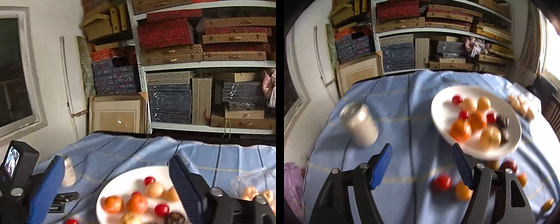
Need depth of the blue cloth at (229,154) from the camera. It's about 52.1 cm away.
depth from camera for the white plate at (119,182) I'd estimate 42.1 cm.
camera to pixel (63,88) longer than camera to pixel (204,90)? yep
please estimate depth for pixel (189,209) Around 7.9 cm.
